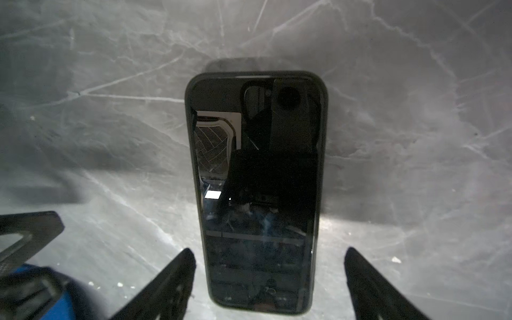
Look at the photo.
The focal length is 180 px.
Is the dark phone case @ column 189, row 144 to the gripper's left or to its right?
left
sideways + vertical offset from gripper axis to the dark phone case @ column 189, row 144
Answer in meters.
left 0.044 m, then up 0.046 m
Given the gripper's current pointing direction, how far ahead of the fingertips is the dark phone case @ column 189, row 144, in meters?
about 0.035 m
